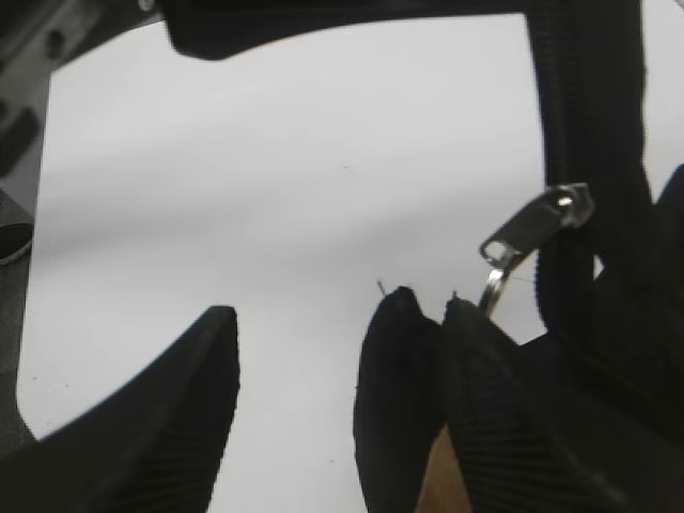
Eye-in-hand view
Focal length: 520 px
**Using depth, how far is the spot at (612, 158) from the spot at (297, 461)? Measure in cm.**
25.8 centimeters.

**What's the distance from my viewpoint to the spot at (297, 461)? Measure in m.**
0.302 meters.

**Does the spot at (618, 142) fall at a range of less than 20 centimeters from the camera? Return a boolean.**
True

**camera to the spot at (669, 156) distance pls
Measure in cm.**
37.1 centimeters.

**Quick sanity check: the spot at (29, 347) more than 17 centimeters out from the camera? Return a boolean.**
True

